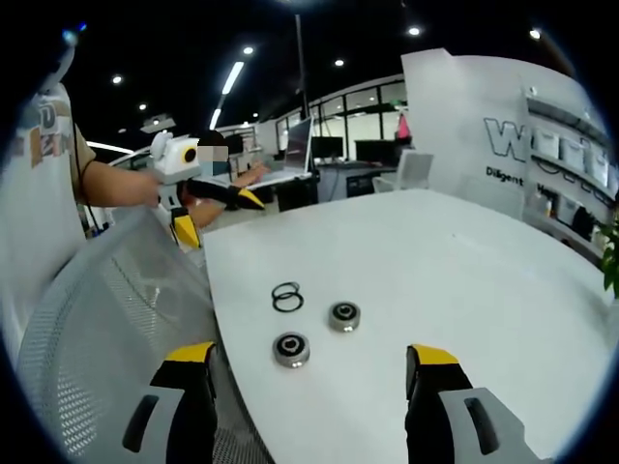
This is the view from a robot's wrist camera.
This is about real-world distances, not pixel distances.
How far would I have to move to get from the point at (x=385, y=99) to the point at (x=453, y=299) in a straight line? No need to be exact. 378 cm
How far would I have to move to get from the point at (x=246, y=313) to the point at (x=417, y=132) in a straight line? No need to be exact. 263 cm
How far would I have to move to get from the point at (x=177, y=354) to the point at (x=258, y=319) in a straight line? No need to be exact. 20 cm
